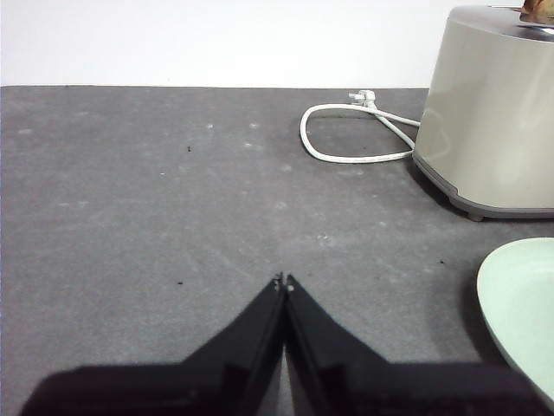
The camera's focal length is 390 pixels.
> Which direction, right or left, would you tug the toaster near (486,140) to get it nearer the middle of the image?
left
> If you had to nudge the toaster near (486,140) into the gripper's reach, which direction, left or right, in the camera frame would you nudge it?
left
